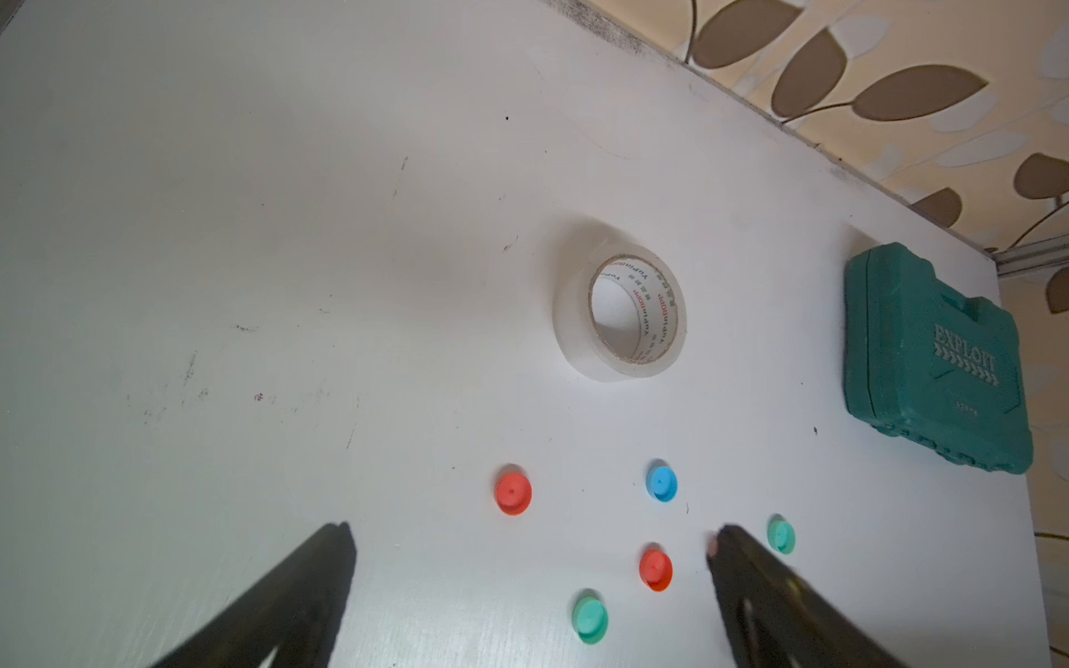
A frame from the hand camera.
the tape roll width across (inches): 4.1
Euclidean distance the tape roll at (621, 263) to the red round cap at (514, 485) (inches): 7.1
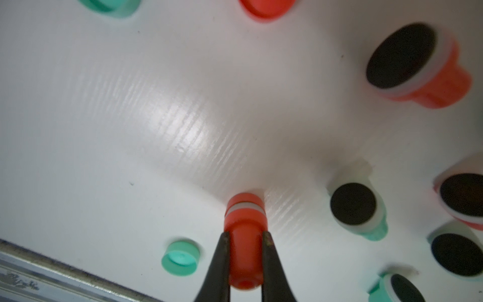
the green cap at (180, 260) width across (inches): 1.0
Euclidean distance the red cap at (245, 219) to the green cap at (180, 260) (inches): 3.1
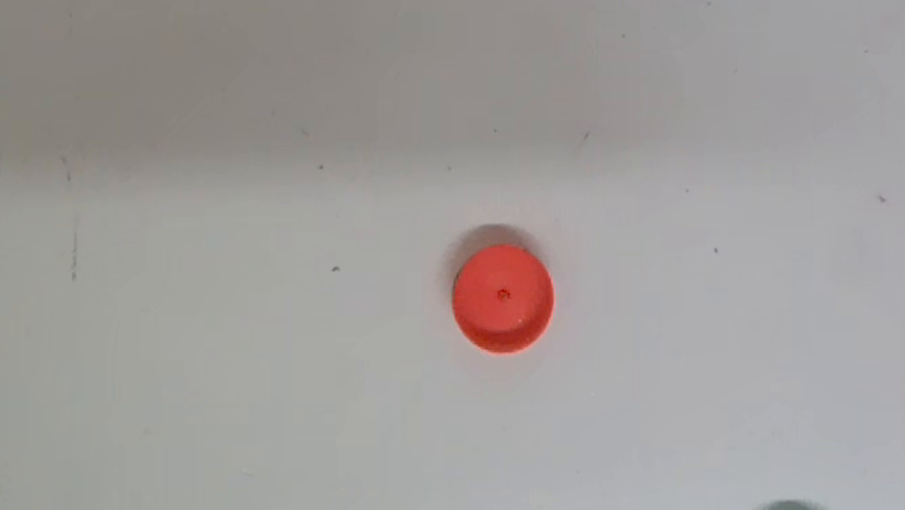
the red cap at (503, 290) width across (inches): 1.0
